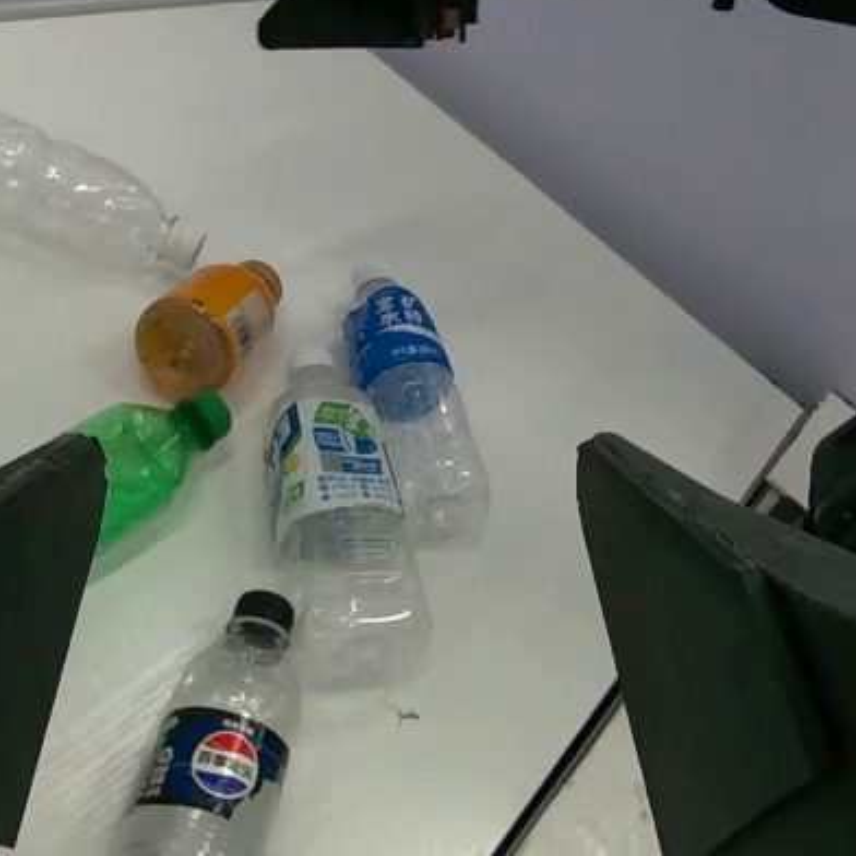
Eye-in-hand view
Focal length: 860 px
What direction, left or right, puts the gripper in line with the orange bottle located at (195, 337)?
Answer: To grasp the orange bottle located at (195, 337), the jaws have to slide left.
Which way must you shift to be aligned with the blue label located at (215, 758): left or right?
Answer: From the hand's current position, the blue label located at (215, 758) is to the left.
Does the green bottle located at (151, 442) lie left or right of the jaws?
Answer: To line up with the green bottle located at (151, 442), the gripper must shift left.
